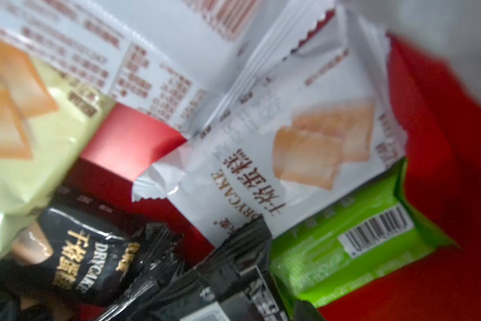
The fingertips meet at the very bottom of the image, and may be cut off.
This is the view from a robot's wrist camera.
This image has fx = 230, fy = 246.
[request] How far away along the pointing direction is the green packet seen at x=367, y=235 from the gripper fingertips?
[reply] Around 1.1 centimeters forward.
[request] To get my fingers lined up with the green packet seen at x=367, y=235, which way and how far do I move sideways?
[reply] I'd say 5.6 centimeters right.
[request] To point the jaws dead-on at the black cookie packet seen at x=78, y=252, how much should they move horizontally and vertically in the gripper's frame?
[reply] Just 5.5 centimeters left and 2.7 centimeters up.
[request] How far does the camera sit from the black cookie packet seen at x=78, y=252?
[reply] 8.6 centimeters, roughly.
